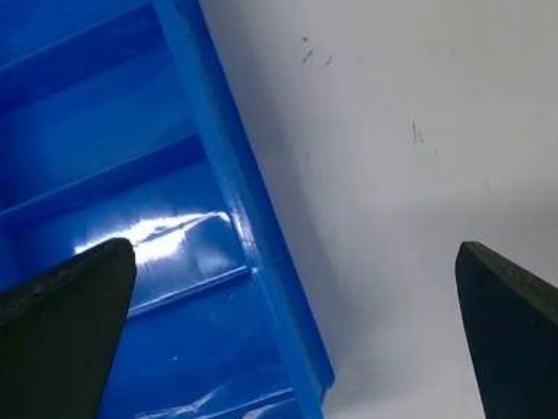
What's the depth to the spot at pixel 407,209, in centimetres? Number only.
34.8
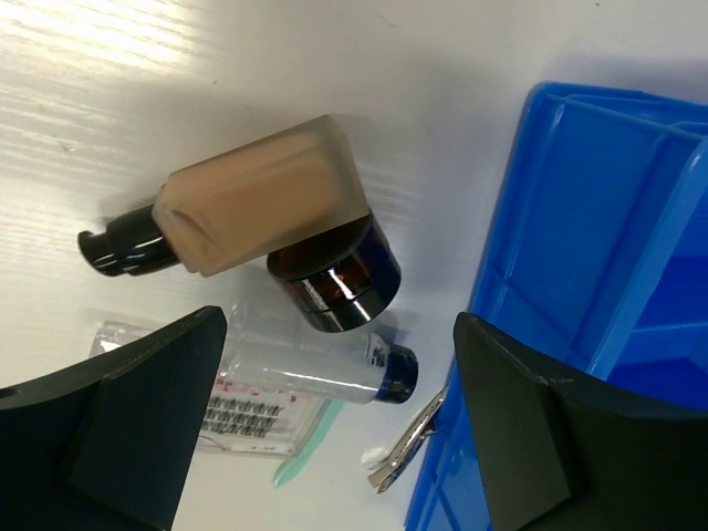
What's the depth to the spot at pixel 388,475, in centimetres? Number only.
29.0
